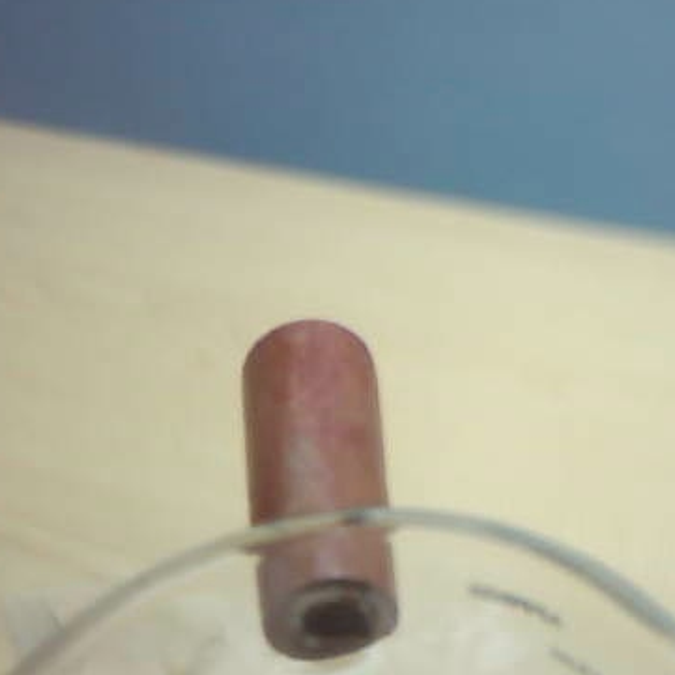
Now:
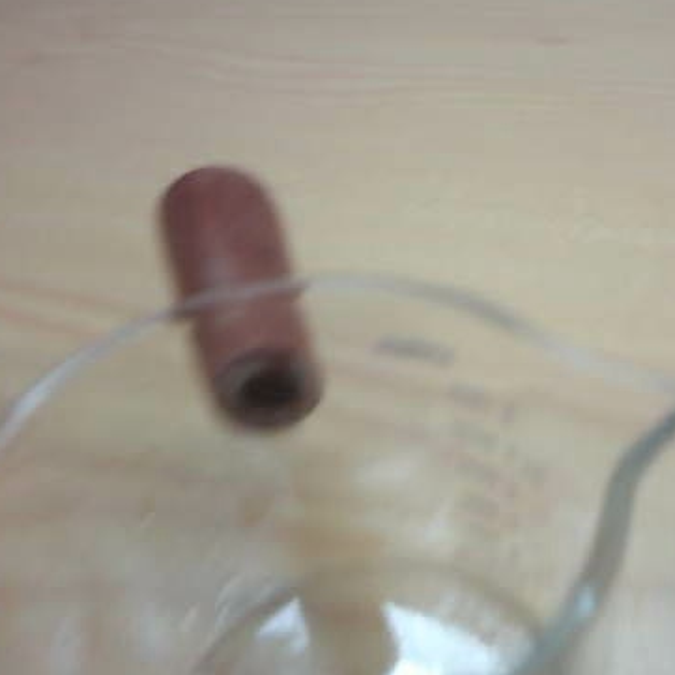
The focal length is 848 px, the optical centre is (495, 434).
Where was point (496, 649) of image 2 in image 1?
out of view
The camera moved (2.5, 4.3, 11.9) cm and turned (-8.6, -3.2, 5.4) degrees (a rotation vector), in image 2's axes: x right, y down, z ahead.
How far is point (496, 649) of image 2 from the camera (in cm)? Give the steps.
Same point in image 1: out of view, so can't triangulate
Depth ≈ 12.2 cm
